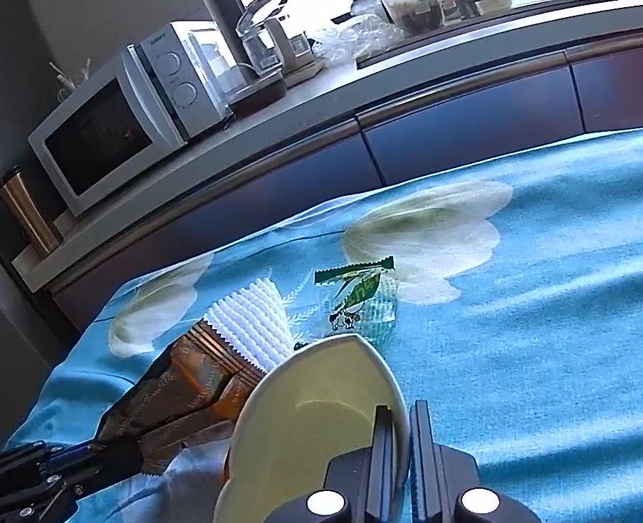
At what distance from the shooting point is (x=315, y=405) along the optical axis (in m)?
0.137

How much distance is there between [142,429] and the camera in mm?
197

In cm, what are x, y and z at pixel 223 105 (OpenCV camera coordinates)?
(-21.1, -32.7, 86.3)

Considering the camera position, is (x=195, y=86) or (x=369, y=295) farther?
(x=195, y=86)

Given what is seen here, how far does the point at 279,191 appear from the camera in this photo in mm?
688

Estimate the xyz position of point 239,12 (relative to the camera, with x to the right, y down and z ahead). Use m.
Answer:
(-0.265, -0.726, 1.120)

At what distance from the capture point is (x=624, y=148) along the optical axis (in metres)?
0.264

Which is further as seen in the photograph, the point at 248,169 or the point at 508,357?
the point at 248,169

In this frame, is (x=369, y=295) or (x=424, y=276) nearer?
(x=369, y=295)

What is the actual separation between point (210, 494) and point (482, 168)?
30.1 cm

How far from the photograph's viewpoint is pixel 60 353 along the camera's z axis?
84.3cm

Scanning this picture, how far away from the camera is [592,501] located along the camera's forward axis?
0.115 m

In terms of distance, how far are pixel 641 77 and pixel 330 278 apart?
0.637 m

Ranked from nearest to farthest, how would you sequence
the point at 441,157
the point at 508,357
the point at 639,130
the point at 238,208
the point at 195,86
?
the point at 508,357 < the point at 639,130 < the point at 441,157 < the point at 238,208 < the point at 195,86

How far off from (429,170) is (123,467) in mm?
584

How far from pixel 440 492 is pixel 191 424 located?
0.154 meters

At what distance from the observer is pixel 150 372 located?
0.182 m

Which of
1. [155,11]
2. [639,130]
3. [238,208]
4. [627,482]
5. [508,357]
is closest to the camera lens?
[627,482]

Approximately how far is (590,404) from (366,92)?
0.551 metres

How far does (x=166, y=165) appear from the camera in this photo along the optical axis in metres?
0.789

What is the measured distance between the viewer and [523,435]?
0.155m

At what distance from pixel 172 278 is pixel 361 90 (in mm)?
366

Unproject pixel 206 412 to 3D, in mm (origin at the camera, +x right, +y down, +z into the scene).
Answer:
(-56, 68, 192)
